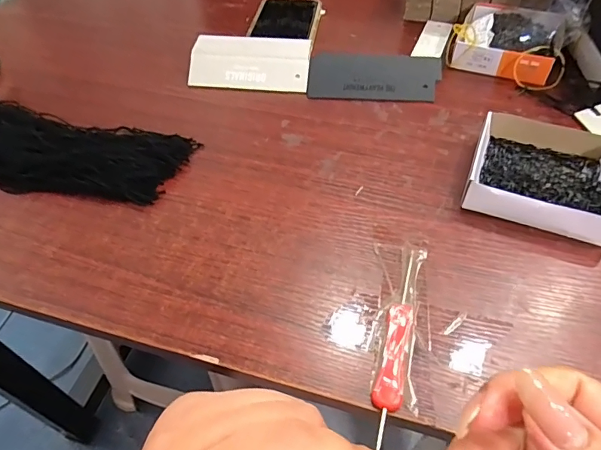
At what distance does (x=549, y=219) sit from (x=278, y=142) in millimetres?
230

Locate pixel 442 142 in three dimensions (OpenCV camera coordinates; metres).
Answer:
(0.128, -0.074, 0.393)

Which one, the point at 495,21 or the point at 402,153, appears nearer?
the point at 402,153

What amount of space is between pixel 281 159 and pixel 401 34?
0.925 feet

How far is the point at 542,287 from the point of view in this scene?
0.945 feet

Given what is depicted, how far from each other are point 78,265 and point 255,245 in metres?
0.126

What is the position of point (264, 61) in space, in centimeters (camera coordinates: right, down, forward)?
(-3.7, -17.1, 45.6)

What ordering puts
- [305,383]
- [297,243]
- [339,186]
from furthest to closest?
[339,186] → [297,243] → [305,383]

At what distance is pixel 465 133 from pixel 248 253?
9.08 inches

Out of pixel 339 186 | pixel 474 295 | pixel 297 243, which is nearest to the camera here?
pixel 474 295

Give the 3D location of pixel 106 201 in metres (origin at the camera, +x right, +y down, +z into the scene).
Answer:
(-0.155, -0.019, 0.349)

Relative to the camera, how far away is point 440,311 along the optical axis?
278mm

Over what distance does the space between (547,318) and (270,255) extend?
18.4cm

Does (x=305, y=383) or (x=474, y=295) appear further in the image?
(x=474, y=295)

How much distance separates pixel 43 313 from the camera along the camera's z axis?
0.287m

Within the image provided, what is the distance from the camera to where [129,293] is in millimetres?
297

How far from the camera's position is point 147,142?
1.227 feet

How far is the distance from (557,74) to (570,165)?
0.138 m

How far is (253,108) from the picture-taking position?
443 mm

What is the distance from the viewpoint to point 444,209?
13.30 inches

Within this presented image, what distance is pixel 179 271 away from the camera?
0.308 m

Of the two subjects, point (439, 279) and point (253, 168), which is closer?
point (439, 279)

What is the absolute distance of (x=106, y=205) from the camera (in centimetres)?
34.8
